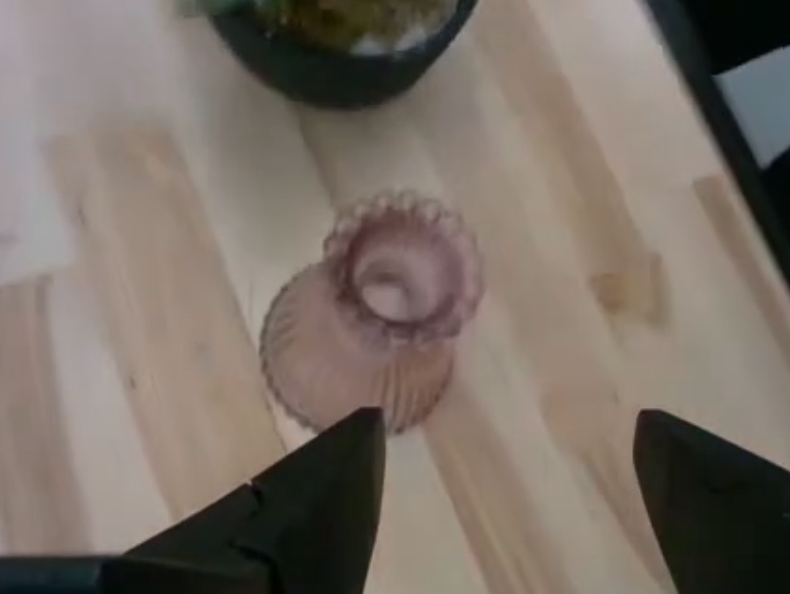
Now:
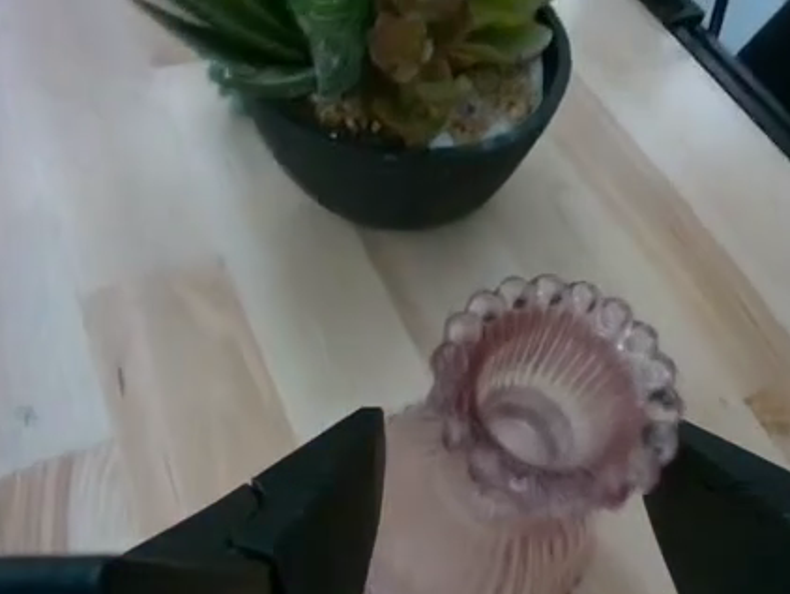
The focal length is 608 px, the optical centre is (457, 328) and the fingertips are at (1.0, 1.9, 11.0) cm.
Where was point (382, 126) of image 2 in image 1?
[311, 30]
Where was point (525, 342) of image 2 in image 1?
[393, 235]
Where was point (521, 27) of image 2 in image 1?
out of view
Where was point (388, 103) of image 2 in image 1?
[317, 12]
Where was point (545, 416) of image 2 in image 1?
[408, 282]
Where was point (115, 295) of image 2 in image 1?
[72, 142]
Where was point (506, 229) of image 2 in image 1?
[419, 114]
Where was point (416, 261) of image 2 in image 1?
[339, 136]
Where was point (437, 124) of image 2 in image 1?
[356, 29]
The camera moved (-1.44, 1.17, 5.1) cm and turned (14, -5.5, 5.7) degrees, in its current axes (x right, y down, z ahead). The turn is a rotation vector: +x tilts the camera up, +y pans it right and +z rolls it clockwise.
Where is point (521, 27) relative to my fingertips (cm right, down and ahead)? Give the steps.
Same point in image 1: out of view, so can't triangulate
Depth by eye ~ 17.6 cm
Right of the camera = (x - centre x) * depth / focal length = (521 - 457) * 17.6 / 608 = 1.9 cm
Down from the camera = (y - centre y) * depth / focal length = (27 - 328) * 17.6 / 608 = -8.7 cm
From the fingertips = (right, down, depth) - fingertips = (1.9, -8.7, 17.6) - (1.0, 1.9, 11.0) = (0.9, -10.6, 6.6) cm
Is that point where the fingertips would close? no
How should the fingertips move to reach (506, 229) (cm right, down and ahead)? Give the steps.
Same point in image 1: (419, 114)
Lens distortion: small
Corrected for the turn = (419, 114) rotated by (-14, 5.5, -5.7) degrees = (465, 272)
Shift in y = 272 - 229 = 43 px
Pixels from centre = 272 - 328 = -56 px
Depth = (focal length * move down - pixels from centre * move ahead) / shift = (608 * 1.17 - (-56) * 5.1) / 43 = (711.36 - (-285.6)) / 43 = 996.96 / 43 = 23.2 cm
Right of the camera = (x - centre x) * depth / focal length = (506 - 457) * 23.2 / 608 = 1.9 cm
Down from the camera = (y - centre y) * depth / focal length = (229 - 328) * 23.2 / 608 = -3.8 cm
From the fingertips = (right, down, depth) - fingertips = (1.9, -3.8, 23.2) - (1.0, 1.9, 11.0) = (0.9, -5.7, 12.2) cm
Is that point where the fingertips would close? no
